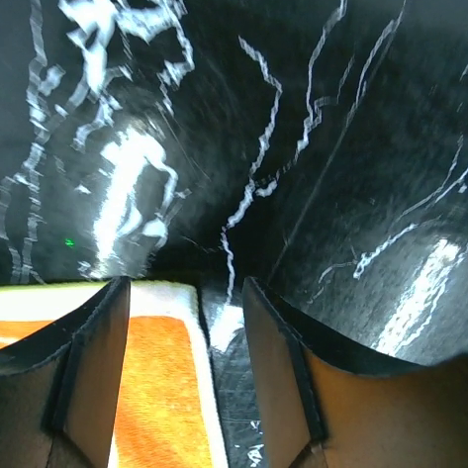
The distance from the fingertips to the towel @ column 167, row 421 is 7 centimeters.
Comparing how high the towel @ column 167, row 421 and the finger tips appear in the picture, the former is lower.
